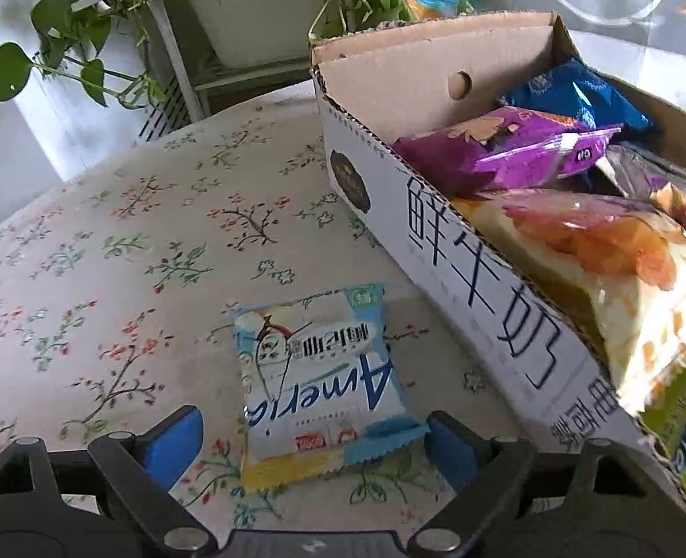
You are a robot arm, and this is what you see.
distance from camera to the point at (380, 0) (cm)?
29.6 centimeters, roughly.
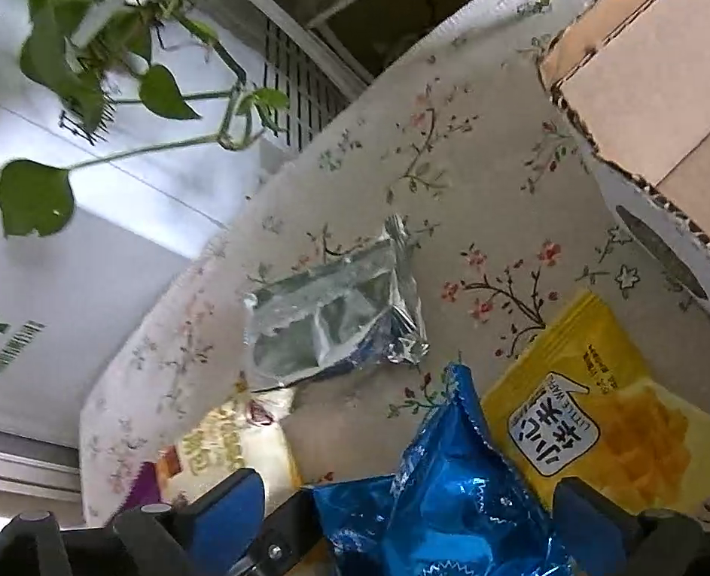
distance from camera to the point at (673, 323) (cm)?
16.7 centimeters, roughly.
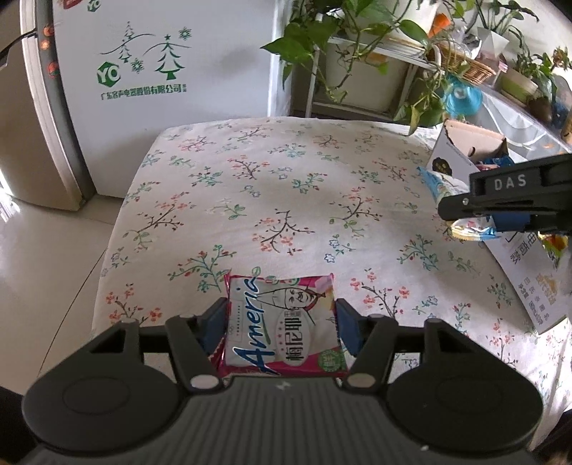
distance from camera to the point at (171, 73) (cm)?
37.5 centimeters, roughly.
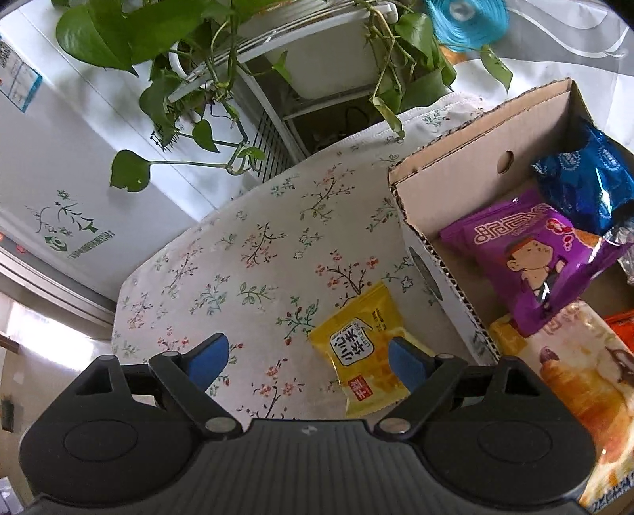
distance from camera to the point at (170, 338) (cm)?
28.9 centimeters, roughly.
